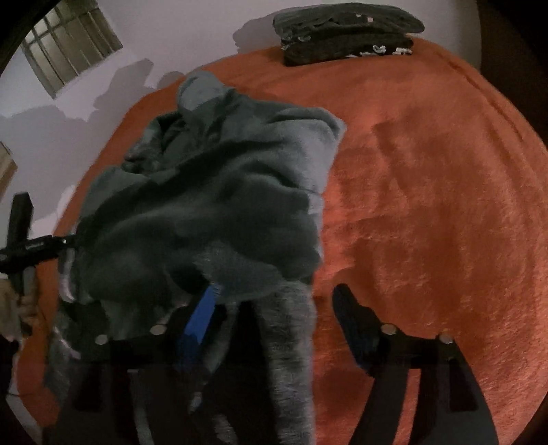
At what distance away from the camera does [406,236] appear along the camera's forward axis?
0.482 feet

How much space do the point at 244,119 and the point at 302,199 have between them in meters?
0.163

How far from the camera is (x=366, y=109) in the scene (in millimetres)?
230

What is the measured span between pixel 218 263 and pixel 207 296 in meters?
0.036

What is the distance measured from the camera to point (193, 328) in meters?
0.080

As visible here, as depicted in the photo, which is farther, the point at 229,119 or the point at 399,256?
the point at 229,119

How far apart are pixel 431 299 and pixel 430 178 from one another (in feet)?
0.386

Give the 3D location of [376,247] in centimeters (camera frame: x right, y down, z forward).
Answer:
(8.3, 1.2, 15.3)

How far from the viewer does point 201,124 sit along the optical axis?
0.258 meters

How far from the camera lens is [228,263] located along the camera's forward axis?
0.440 feet

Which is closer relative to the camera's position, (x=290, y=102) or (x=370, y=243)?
(x=370, y=243)

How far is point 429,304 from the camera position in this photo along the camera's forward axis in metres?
0.116

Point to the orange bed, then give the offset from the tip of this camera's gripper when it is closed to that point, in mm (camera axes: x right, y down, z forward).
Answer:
[427, 178], offset (152, -90, 32)

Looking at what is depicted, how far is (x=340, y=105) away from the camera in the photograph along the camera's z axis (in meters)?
0.247

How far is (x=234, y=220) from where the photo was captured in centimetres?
13.8

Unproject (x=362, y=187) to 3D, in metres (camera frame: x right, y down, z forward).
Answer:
(0.084, -0.042, 0.182)

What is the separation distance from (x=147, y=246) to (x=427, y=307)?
22.5 centimetres

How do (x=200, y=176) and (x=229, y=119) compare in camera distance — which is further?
(x=229, y=119)
